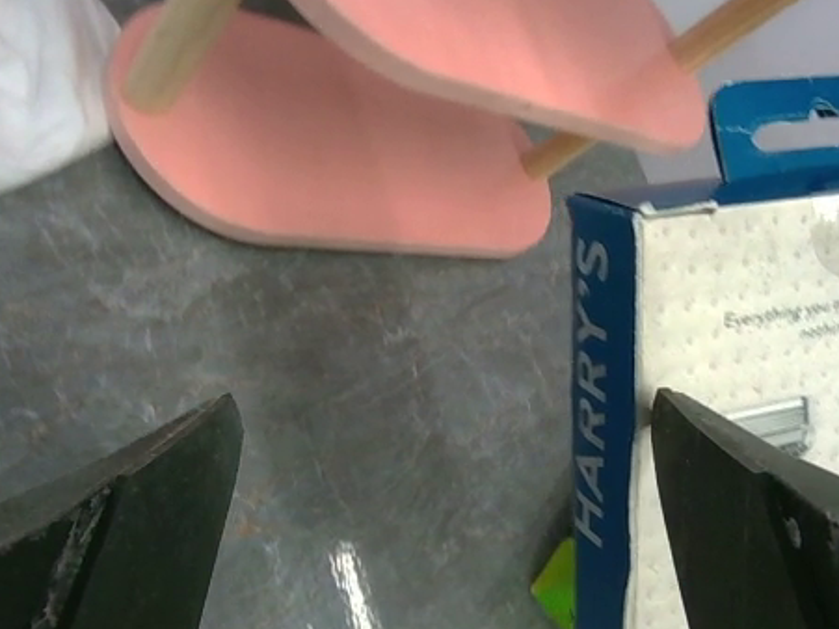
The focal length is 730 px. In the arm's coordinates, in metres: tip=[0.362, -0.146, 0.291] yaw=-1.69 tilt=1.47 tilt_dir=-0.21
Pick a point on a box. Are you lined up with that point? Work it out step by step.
Box: at (836, 294)
Going straight down, the gripper lands at: (75, 612)
Offset right in the image ≈ 0.068 m
Offset up in the image ≈ 0.026 m
Image right, in the arm's axes = (cos(yaw), sin(yaw)) = (cos(-1.69), sin(-1.69)) = (-0.119, -0.993)
Image up, in the arm's axes = (-sin(yaw), cos(yaw)) = (0.993, -0.119)
Move = offset right · image right + offset up · image up = 0.068 · (-0.119, -0.993) + 0.026 · (0.993, -0.119) = (0.018, -0.071) m
New position = tip + move = (0.362, -0.146) + (0.018, -0.071) = (0.380, -0.217) m
Distance to move = √(0.018² + (-0.071)²) = 0.073 m
Lined up (within 0.02 m)? 0.073 ≥ 0.02, so no
